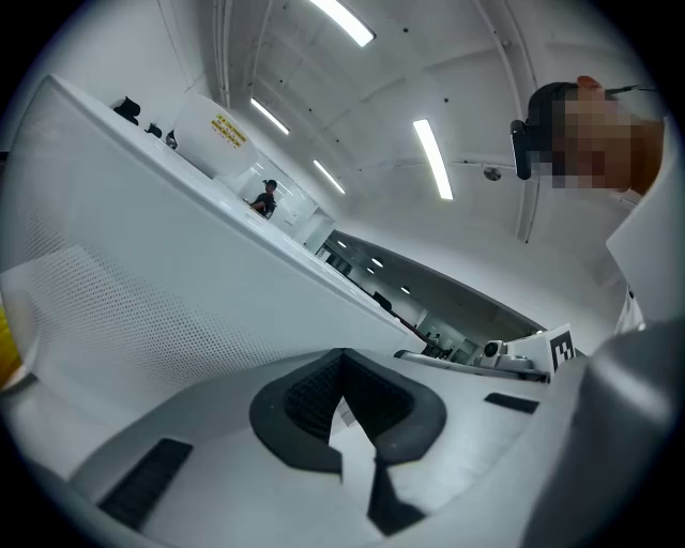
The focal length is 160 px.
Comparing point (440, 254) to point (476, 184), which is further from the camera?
point (440, 254)

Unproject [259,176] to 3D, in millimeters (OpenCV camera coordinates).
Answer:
(-2451, -2878, 4159)

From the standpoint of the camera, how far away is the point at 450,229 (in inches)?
121.76

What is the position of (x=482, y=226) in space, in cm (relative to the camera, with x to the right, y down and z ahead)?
(288.7, -93.0, 264.4)

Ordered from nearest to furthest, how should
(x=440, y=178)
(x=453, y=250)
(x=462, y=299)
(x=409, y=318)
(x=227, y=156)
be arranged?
(x=227, y=156)
(x=440, y=178)
(x=453, y=250)
(x=462, y=299)
(x=409, y=318)

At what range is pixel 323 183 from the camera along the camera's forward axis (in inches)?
203.75

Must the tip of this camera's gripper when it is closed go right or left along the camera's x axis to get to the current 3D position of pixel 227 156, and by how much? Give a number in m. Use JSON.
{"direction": "left", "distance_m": 0.110}

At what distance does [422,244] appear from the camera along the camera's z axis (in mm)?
3417

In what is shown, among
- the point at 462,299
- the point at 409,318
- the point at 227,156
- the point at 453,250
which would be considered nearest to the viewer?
the point at 227,156

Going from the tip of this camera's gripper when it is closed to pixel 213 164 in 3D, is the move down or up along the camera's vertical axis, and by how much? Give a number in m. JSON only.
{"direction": "up", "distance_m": 0.151}

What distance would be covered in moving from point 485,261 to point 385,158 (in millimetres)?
3192

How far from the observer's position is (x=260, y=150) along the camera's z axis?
386.3 centimetres

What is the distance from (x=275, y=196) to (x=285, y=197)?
1.009ft

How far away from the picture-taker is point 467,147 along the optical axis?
1.800 meters

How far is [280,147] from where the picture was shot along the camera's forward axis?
4.103m

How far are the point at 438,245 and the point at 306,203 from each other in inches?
165.49

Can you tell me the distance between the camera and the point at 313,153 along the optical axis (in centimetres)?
461.3

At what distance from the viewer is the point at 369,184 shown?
474.1 centimetres

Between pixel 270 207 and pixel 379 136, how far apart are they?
2834 millimetres

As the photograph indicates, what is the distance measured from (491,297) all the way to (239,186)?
257.78 inches

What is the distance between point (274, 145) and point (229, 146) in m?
5.746

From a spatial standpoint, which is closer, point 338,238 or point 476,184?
point 476,184

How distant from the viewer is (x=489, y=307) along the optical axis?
413.7 cm

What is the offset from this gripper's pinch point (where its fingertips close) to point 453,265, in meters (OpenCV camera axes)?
(2.192, -0.166, 2.707)

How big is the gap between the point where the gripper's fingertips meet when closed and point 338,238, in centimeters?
570.3

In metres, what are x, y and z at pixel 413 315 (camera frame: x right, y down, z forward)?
(2.740, 1.652, 5.727)

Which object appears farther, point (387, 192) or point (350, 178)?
point (350, 178)
